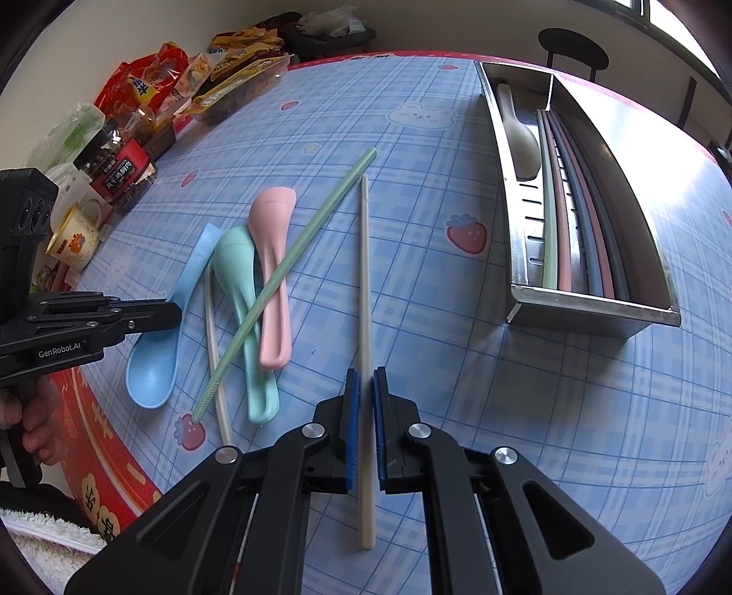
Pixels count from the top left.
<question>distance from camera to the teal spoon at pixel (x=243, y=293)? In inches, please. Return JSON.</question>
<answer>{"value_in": 6.2}</answer>
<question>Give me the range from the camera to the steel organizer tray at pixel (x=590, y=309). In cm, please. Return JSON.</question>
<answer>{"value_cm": 8.3}</answer>
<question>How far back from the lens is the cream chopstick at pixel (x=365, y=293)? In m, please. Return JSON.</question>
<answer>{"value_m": 0.150}</answer>
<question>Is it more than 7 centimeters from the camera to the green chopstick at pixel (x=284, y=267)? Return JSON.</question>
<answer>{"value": true}</answer>
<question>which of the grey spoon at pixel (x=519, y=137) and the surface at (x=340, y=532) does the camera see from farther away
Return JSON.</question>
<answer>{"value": "grey spoon at pixel (x=519, y=137)"}</answer>
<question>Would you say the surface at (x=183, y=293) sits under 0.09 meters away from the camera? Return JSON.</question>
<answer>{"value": false}</answer>
